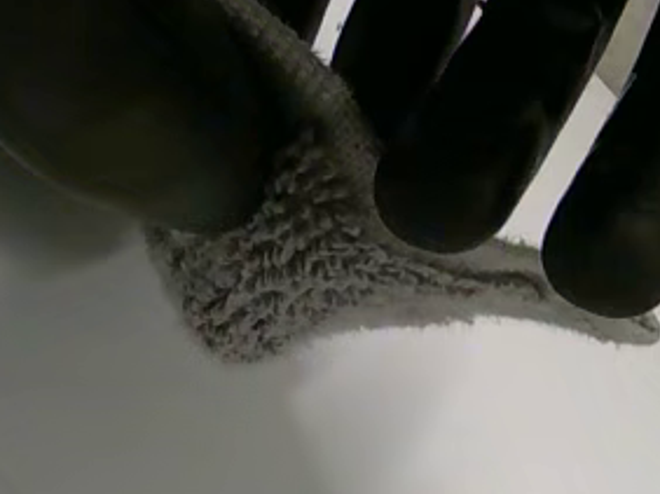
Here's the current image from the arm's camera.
[INFO] pixel (200, 488) distance from viewpoint (mm): 187
[INFO] distance between pixel (399, 457) and pixel (408, 443) (mm): 7
[INFO] farther of pixel (399, 457) and pixel (162, 399): pixel (399, 457)
[INFO] depth of pixel (94, 453) (mm): 176
[INFO] pixel (408, 443) observed depth (mm): 240
[INFO] sensor-to-pixel (29, 186) distance (mm): 213
[INFO] pixel (200, 488) to pixel (29, 186) dist (mm): 81
